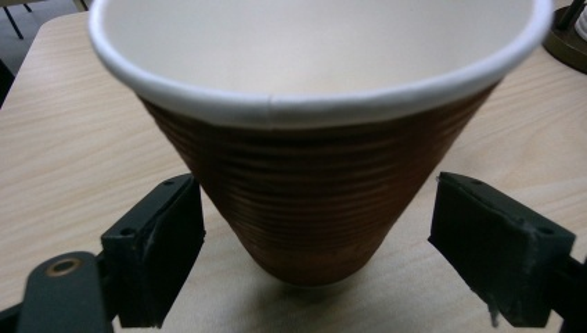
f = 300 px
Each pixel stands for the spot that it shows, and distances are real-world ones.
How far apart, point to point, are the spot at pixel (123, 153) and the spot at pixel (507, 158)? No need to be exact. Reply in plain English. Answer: The actual distance between the spot at pixel (123, 153) and the spot at pixel (507, 158) is close to 23 cm.
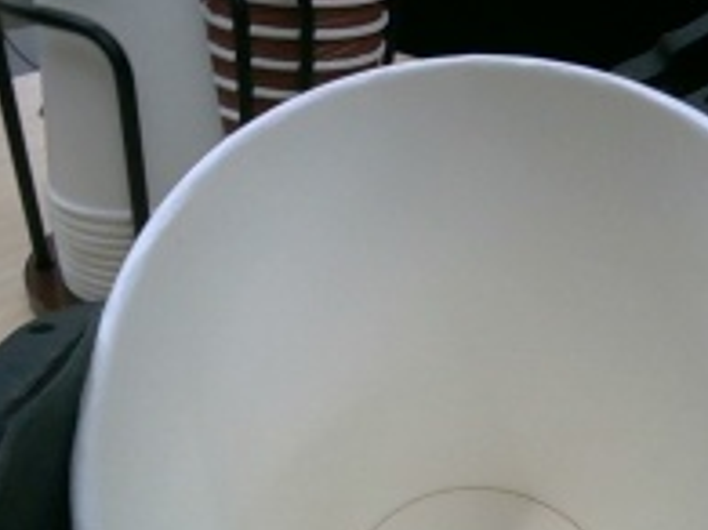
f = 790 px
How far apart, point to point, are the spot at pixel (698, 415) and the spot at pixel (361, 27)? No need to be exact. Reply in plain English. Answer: The actual distance between the spot at pixel (698, 415) and the spot at pixel (361, 27) is close to 29 cm.
